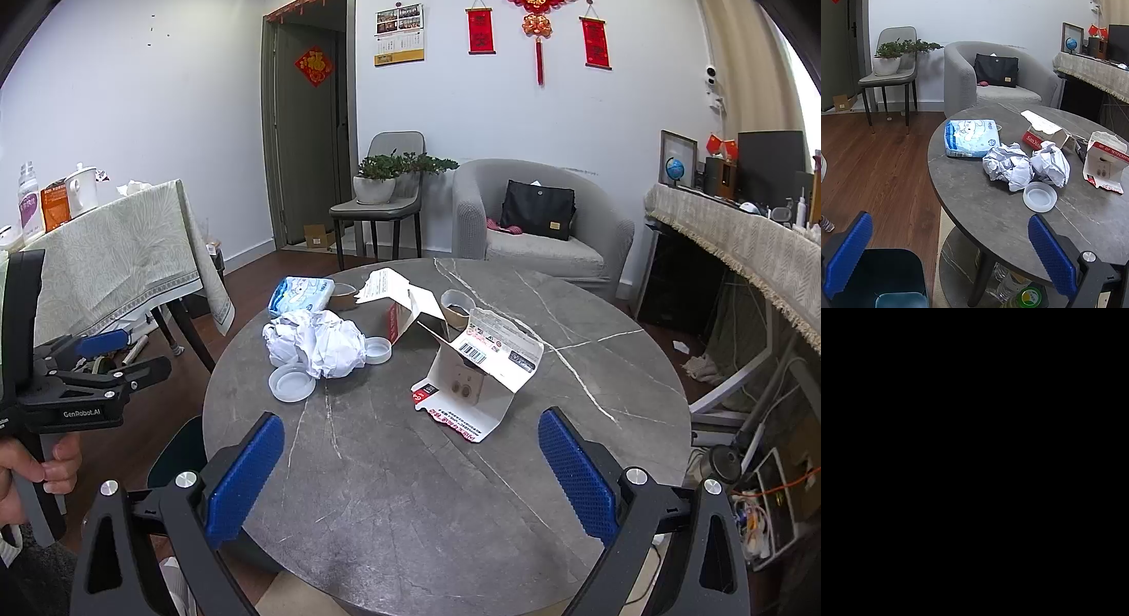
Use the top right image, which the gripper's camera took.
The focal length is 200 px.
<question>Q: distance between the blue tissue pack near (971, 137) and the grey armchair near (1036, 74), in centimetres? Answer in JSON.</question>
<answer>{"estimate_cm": 118.8}</answer>
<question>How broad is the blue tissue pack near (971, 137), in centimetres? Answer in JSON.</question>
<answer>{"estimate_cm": 7.8}</answer>
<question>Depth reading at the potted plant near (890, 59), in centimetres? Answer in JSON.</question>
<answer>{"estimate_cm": 124.8}</answer>
